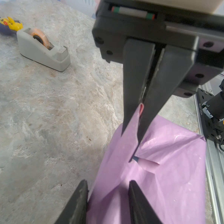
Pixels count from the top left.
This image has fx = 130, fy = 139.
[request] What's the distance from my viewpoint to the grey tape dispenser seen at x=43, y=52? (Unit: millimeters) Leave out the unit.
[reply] 300
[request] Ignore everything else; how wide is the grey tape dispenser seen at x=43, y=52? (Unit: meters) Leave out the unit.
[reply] 0.063
